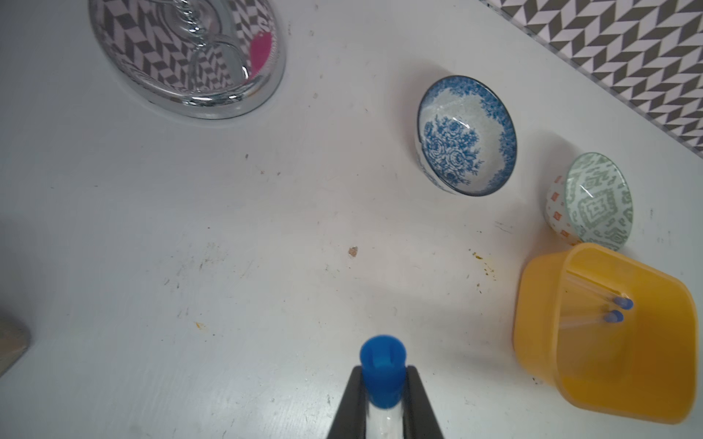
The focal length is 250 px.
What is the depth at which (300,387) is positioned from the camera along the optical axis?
9.30 inches

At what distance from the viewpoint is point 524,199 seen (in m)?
0.341

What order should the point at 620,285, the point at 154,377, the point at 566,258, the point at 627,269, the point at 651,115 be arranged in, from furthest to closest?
the point at 651,115
the point at 620,285
the point at 627,269
the point at 566,258
the point at 154,377

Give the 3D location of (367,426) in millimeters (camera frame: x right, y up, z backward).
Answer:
(-1, -63, -86)

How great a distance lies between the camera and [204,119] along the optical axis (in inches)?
9.42

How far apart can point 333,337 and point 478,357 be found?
17.6 centimetres

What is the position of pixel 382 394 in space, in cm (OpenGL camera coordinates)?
(0.4, -5.0, -8.2)

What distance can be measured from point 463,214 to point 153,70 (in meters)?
0.344

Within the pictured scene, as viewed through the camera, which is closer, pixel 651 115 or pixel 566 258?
pixel 566 258

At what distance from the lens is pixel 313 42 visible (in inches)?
11.06

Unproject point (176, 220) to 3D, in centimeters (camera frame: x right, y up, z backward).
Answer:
(-17.6, 1.1, -22.3)

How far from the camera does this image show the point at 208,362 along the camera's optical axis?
0.713 ft

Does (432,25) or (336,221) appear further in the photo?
(432,25)

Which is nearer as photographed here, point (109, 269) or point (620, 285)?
point (109, 269)

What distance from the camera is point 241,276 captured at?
233 millimetres

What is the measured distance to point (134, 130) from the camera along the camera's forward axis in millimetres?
222

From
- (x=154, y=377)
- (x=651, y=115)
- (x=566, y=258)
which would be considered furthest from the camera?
(x=651, y=115)

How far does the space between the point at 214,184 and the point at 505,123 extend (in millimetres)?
311

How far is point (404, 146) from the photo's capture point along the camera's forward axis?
0.297m

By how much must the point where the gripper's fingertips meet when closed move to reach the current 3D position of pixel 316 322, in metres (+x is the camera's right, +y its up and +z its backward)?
(-0.053, -0.034, -0.152)

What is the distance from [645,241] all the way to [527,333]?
0.315m

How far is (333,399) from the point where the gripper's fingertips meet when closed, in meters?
0.185

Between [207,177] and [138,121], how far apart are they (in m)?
0.073

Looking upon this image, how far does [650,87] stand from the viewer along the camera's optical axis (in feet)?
1.342

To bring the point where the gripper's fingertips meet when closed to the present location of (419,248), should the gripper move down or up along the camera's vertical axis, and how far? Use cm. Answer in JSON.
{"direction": "up", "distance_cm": 3.3}

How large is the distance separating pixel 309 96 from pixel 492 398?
0.390 m

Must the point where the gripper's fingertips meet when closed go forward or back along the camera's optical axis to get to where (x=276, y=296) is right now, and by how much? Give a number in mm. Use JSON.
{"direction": "forward", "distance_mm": 144}
